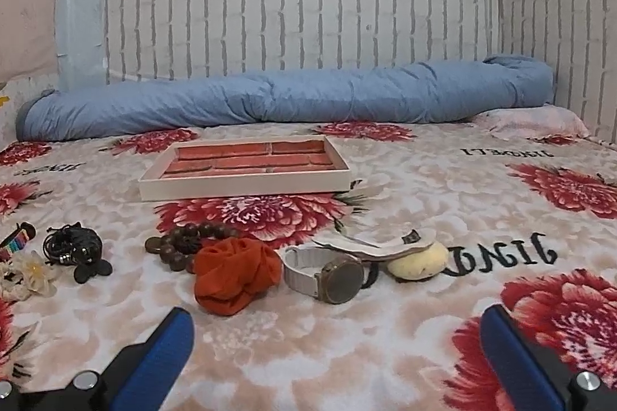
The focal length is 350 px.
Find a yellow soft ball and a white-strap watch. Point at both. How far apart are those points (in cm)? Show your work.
Yellow soft ball: pixel (417, 267), depth ~ 30.5 cm
White-strap watch: pixel (326, 274), depth ~ 28.4 cm
Gap in the image plane ~ 8.1 cm
Depth gap = 30.5 - 28.4 = 2.1 cm
Distance = sqrt(gap in the image plane**2 + depth gap**2) = sqrt(8.1**2 + 2.1**2) = 8.4 cm
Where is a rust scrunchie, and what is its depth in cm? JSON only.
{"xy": [235, 269], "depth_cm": 24.8}
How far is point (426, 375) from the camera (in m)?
0.202
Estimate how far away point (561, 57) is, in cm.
101.0
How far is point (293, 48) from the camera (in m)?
1.339
